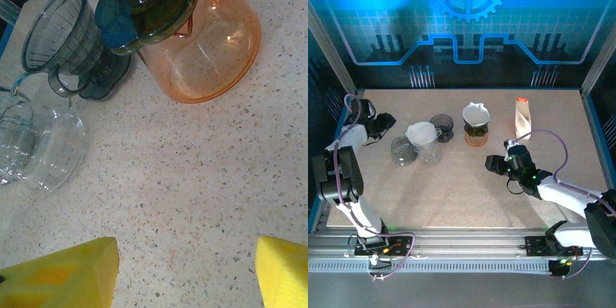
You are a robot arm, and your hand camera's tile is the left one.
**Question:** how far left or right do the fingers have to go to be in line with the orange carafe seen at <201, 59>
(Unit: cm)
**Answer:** Right: 1.6 centimeters

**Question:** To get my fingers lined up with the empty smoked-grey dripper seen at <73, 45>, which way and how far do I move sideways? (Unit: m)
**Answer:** Left: 0.108 meters

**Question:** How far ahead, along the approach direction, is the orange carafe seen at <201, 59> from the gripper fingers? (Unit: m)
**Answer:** ~0.196 meters

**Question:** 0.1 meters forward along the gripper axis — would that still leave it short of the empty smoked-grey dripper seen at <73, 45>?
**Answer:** Yes

